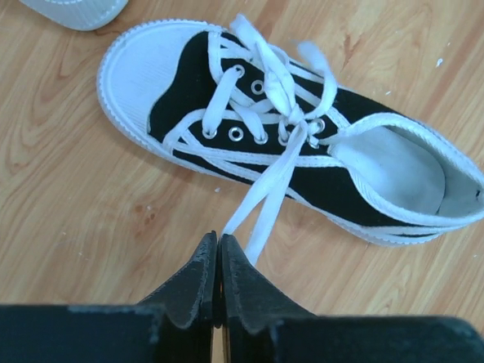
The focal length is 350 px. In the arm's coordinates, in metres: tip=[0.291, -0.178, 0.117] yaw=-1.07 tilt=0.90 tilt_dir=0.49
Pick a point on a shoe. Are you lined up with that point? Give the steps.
Shoe: pixel (246, 114)
Going straight down, the gripper lands at: (217, 225)
Gap right in the picture ≈ 0.015 m
Gap up in the picture ≈ 0.067 m
Picture right, in the arm's axes = (cos(yaw), sin(yaw)) = (cos(-1.07), sin(-1.07)) = (0.480, -0.877)
Picture up, in the arm's axes = (-sin(yaw), cos(yaw)) = (0.877, 0.480)
Move = gap right × picture right + gap up × picture up = 0.015 × (0.480, -0.877) + 0.067 × (0.877, 0.480) = (0.066, 0.019) m
Target = tip + move = (0.291, -0.178) + (0.066, 0.019) = (0.357, -0.159) m
Length of the move = √(0.066² + 0.019²) = 0.069 m
Lined up (within 0.02 m)? 0.069 ≥ 0.02, so no
